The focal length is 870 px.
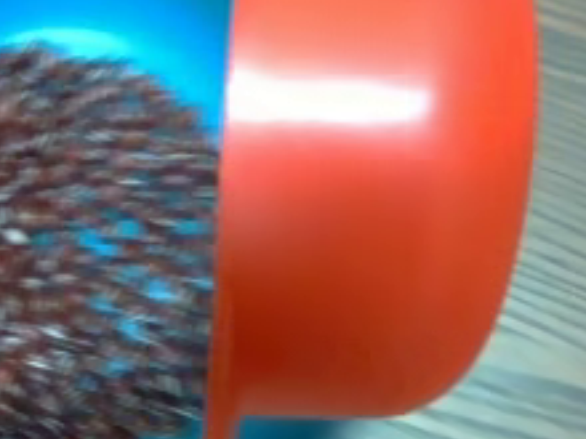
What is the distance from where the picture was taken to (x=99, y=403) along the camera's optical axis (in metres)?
0.211

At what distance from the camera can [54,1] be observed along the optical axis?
222 millimetres

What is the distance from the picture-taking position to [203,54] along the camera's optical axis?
0.223 metres

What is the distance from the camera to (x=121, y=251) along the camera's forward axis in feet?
0.717

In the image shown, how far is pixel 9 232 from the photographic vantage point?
21.5cm

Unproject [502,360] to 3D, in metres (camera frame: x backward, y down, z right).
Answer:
(-0.264, 0.043, 0.063)

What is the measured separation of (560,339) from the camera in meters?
0.266

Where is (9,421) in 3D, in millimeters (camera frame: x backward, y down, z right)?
(-206, 50, -70)

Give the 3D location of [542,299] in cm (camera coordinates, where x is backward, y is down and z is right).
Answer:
(-26.8, 2.5, 7.5)

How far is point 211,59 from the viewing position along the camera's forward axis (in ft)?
0.730

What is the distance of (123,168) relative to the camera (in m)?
0.223

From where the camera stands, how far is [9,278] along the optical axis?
213 mm
